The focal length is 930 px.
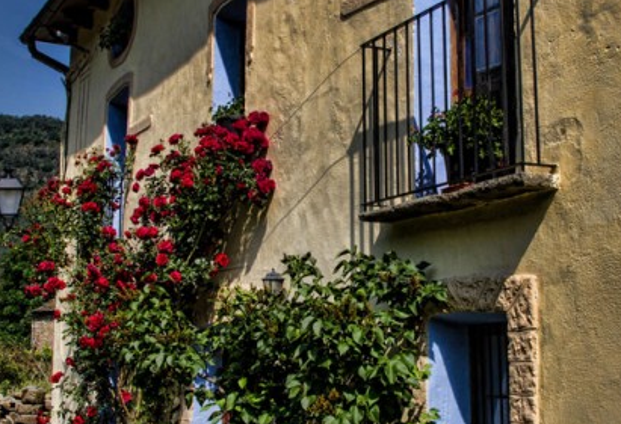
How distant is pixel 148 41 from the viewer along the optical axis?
34.4 feet

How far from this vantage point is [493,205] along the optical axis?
16.2ft

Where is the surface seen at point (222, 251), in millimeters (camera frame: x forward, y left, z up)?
(8132, 743, -336)

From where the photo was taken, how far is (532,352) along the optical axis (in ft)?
15.0

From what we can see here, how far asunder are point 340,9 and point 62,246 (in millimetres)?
5383

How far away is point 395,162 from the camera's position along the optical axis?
5.82m

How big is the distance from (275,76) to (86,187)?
13.5 ft

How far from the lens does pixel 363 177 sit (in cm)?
610

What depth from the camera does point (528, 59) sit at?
482cm

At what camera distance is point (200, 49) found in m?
8.99

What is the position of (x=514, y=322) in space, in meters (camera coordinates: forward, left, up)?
(4.69, -1.05, -0.57)

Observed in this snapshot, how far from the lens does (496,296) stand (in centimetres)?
488

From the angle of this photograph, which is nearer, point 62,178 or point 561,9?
point 561,9

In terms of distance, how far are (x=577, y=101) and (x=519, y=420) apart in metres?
1.62

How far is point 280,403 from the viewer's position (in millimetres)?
5684

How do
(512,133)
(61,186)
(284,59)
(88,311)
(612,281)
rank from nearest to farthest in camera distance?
(612,281), (512,133), (284,59), (88,311), (61,186)

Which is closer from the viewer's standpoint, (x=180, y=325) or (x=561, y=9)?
(x=561, y=9)

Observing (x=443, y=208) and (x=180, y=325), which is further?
(x=180, y=325)

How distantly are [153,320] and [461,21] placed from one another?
11.3 ft

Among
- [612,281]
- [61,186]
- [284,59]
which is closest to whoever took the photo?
[612,281]

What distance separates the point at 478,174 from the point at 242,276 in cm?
320

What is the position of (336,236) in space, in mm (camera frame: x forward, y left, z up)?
(6465, -186, -166)

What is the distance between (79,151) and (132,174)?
302 cm
